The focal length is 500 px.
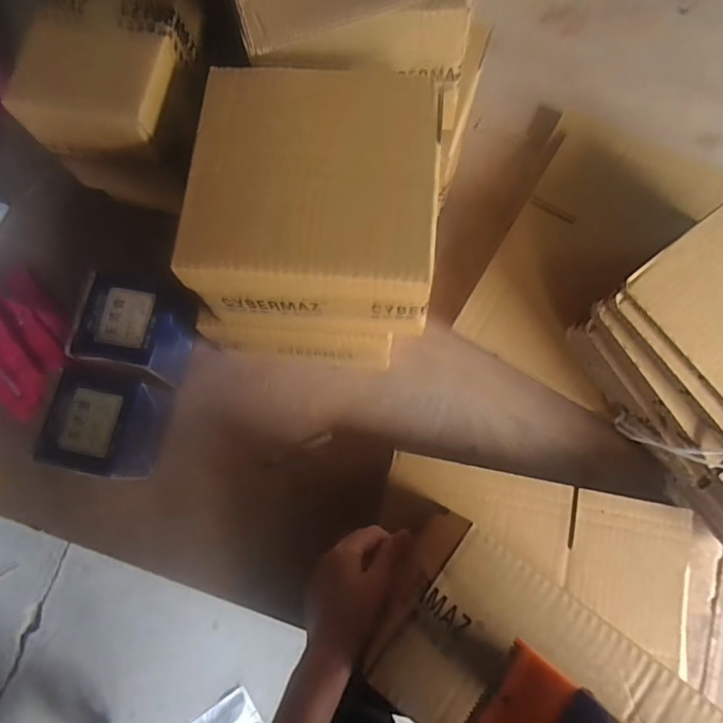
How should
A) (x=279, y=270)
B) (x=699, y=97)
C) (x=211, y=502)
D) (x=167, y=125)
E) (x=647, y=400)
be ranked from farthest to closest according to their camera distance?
(x=699, y=97)
(x=211, y=502)
(x=647, y=400)
(x=167, y=125)
(x=279, y=270)

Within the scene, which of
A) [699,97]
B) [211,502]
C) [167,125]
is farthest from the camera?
[699,97]

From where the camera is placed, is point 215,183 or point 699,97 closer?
point 215,183

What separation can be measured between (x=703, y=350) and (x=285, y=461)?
481mm

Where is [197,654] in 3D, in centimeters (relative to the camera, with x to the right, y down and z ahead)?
(-44.6, 79.6, 135.5)

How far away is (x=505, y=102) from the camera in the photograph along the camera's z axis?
72.1cm

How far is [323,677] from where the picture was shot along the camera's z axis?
0.366 m

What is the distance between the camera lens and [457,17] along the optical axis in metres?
0.440

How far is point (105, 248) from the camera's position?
2.194 ft

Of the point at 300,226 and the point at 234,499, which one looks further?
the point at 234,499

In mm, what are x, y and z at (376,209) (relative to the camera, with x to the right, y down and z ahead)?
(12, -120, 393)

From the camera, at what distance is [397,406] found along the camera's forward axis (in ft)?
2.058

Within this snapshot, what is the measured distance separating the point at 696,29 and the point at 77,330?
3.145 feet

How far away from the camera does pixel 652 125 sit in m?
0.708

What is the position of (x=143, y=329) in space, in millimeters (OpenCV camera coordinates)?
(-244, -35, 559)

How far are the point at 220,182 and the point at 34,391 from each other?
441mm

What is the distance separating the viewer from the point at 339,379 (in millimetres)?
634

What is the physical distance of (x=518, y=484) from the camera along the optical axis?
0.560 m

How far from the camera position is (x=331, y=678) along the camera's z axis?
36.6 centimetres

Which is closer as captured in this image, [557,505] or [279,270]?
[279,270]

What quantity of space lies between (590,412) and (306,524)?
370mm

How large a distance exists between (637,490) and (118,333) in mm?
629

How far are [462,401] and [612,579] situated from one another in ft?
0.812
